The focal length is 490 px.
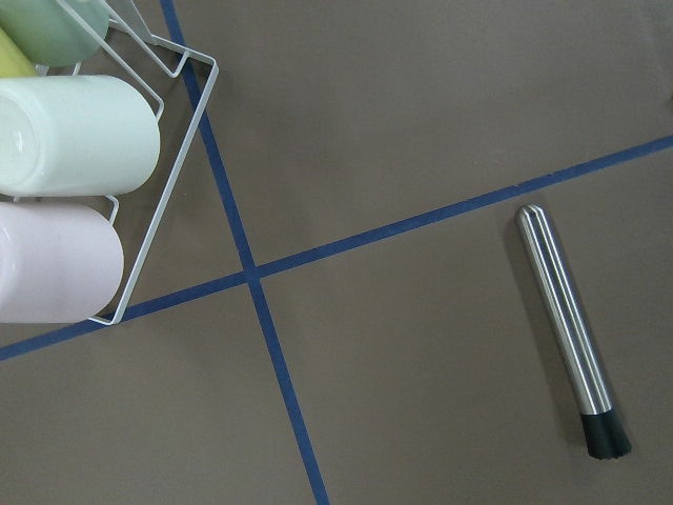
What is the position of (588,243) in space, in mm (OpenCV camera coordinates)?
(216, -9, 418)

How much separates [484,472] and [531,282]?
0.162m

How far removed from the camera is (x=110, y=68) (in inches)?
15.90

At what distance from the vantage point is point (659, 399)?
0.412 meters

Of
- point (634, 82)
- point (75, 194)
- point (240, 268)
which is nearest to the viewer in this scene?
point (75, 194)

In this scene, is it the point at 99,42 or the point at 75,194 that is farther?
the point at 99,42

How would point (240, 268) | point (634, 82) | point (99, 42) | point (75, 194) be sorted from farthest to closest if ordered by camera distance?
1. point (634, 82)
2. point (240, 268)
3. point (99, 42)
4. point (75, 194)

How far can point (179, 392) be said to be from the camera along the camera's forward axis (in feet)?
1.279

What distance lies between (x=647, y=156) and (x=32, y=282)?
0.473 meters

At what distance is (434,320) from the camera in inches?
15.98

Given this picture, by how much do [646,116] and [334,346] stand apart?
0.339 metres

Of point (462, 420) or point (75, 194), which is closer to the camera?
point (75, 194)

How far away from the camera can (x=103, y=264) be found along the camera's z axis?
0.951 ft

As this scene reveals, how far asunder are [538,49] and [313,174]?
227 millimetres

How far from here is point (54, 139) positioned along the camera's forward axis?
0.241 meters

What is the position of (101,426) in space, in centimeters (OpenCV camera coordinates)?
(-18.5, 13.6, 38.5)

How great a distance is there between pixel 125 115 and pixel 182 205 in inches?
4.78

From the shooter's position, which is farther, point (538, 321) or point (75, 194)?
point (538, 321)

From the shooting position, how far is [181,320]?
394mm

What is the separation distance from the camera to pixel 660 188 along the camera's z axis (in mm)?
425

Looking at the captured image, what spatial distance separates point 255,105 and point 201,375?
0.226 m

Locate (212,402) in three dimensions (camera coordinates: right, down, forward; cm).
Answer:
(-9.9, 11.8, 39.1)

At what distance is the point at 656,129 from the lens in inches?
16.85
